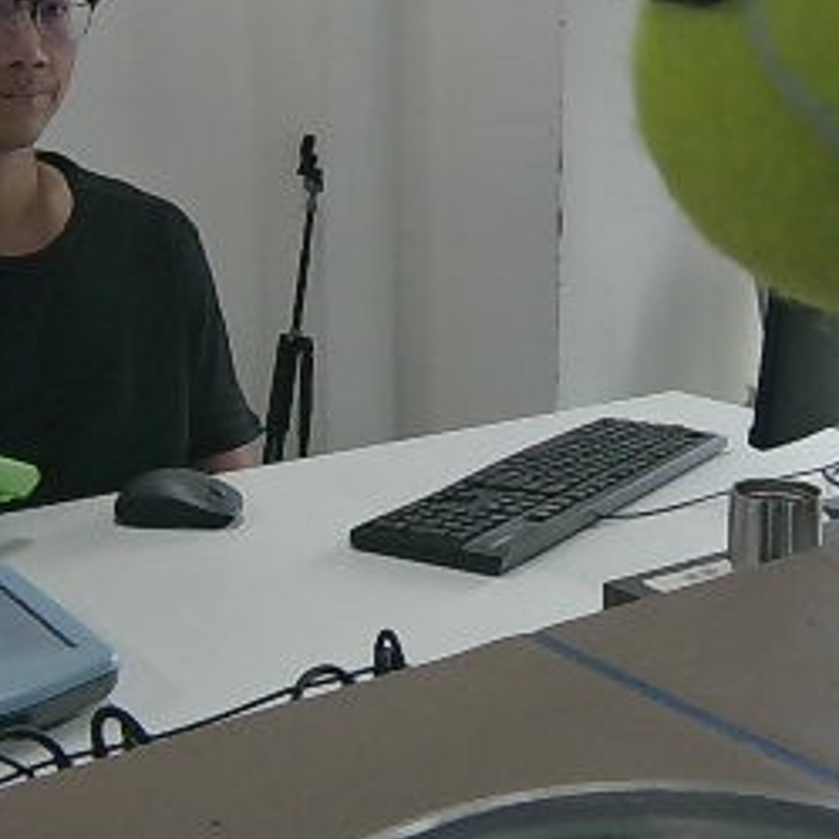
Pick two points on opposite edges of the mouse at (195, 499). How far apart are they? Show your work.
True size ≈ 10.1 cm
Opposite edges: (119, 496), (244, 502)
Size in pixels = √((244 − 119)² + (502 − 496)²) = 125 px
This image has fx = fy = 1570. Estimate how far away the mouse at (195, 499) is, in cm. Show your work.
Distance = focal length × true size / size in pixels = 1570 × 10.1 / 125 = 126.9 cm
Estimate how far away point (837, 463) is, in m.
1.489
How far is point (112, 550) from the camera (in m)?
1.232
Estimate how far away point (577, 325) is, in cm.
248.2
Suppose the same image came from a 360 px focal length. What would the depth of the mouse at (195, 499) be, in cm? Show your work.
Distance = focal length × true size / size in pixels = 360 × 10.1 / 125 = 29.1 cm
